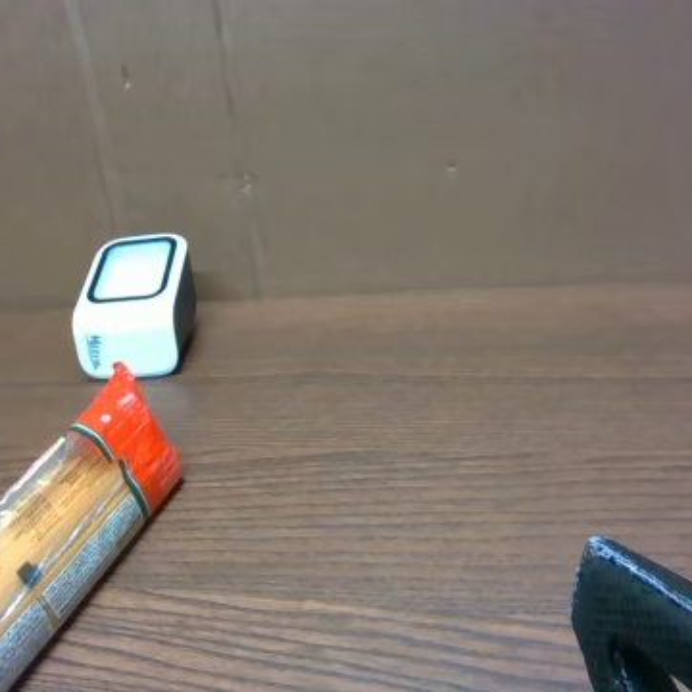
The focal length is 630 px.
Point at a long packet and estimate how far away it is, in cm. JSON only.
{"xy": [47, 539], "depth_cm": 29.7}
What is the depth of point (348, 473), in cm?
38.9
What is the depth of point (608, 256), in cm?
57.2
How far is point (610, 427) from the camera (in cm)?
39.5
